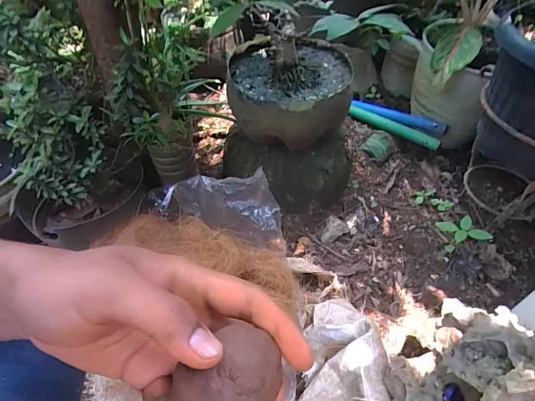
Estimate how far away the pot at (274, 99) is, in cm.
71.1
